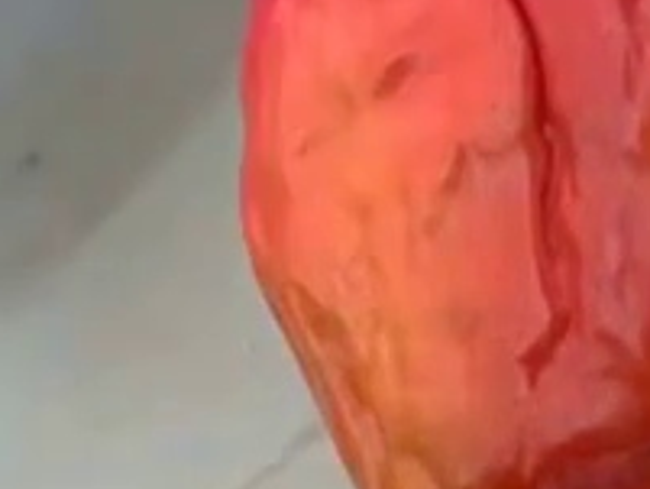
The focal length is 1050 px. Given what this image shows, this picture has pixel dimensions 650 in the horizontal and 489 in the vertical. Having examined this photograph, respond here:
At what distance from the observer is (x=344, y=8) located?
88 mm

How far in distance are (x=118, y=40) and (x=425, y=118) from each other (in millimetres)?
277

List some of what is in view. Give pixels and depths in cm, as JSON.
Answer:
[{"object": "larger orange-red fruit", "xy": [590, 306], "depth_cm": 7.5}]

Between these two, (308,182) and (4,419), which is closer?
(308,182)

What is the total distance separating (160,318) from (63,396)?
0.146 ft

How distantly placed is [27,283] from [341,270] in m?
0.287

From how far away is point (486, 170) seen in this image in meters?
0.079

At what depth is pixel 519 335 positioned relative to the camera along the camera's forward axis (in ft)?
0.254

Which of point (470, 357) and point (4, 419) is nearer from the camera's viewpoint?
point (470, 357)

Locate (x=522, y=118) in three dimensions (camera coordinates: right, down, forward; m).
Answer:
(0.015, -0.009, 0.078)

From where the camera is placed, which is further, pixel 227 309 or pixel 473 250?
pixel 227 309

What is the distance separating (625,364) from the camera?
0.073m

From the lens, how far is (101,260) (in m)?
0.345

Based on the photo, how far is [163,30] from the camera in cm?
33.7

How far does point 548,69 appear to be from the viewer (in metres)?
0.077

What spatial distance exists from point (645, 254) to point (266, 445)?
0.810ft

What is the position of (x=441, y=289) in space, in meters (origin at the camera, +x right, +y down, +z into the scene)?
(0.009, 0.003, 0.081)

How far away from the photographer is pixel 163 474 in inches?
12.91
